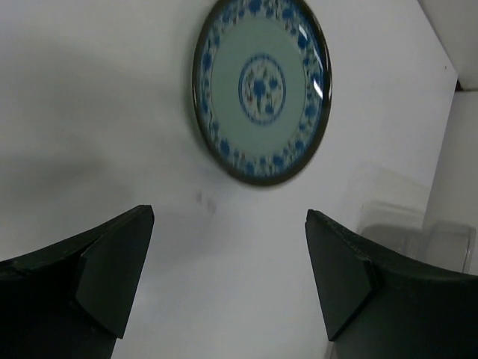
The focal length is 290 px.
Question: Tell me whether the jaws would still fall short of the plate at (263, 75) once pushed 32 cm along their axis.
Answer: no

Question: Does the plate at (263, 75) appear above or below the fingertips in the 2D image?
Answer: The plate at (263, 75) appears above the fingertips in the 2D image.

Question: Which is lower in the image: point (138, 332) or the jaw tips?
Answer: In the image, point (138, 332) appears lower than the jaw tips.

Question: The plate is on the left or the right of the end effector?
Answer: The answer is right.

